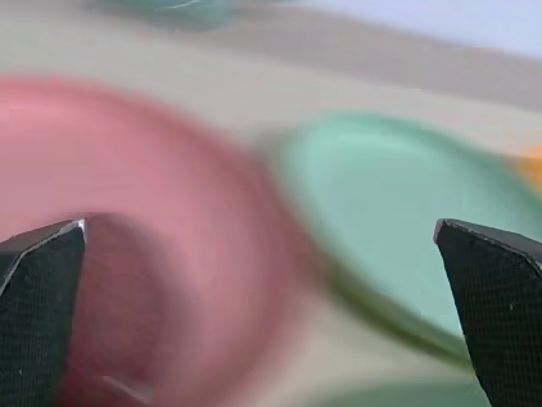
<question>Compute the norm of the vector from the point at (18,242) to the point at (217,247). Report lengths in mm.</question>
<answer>~149 millimetres</answer>
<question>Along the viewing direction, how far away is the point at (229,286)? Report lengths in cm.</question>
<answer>~20.9 centimetres</answer>
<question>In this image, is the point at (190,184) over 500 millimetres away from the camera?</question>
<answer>nope</answer>
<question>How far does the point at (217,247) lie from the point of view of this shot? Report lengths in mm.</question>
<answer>~225 millimetres</answer>
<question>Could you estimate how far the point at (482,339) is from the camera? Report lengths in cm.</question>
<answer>~9.1 centimetres</answer>
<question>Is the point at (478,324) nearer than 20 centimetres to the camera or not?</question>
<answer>yep</answer>
